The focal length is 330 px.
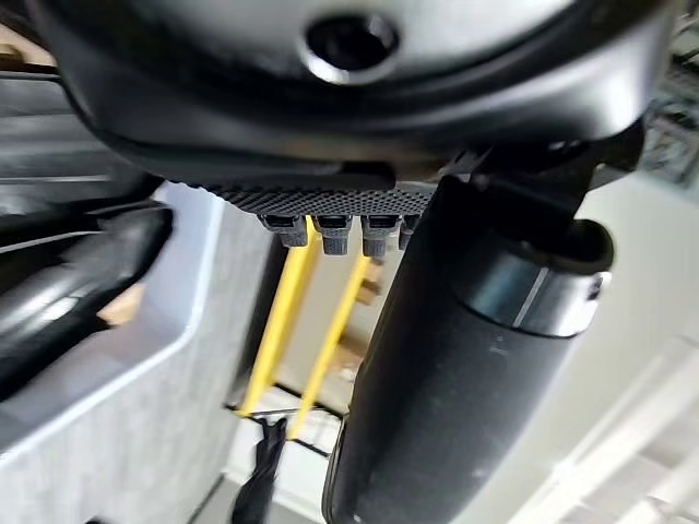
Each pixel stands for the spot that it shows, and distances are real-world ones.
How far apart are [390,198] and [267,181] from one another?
0.149 feet

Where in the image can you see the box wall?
(121, 359)

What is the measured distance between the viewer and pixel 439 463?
0.073 m

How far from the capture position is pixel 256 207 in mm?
107

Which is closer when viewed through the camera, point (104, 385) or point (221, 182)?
point (221, 182)

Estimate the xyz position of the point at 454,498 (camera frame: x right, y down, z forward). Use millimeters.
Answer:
(21, 52, 77)

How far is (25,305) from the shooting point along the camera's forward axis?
13.24 inches

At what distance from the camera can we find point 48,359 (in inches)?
15.87

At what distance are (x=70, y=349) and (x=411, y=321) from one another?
540 mm

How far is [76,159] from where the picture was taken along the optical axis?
12.23 inches

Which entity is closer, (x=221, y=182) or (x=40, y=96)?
(x=221, y=182)

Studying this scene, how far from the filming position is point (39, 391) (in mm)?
391

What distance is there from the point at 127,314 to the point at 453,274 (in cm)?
57.3

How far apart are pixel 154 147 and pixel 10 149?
1.063 ft

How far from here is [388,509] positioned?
8.2 centimetres

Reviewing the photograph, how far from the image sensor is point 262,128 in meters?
0.049

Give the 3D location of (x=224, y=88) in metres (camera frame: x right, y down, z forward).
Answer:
(-0.019, -0.025, 0.045)

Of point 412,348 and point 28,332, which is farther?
point 28,332
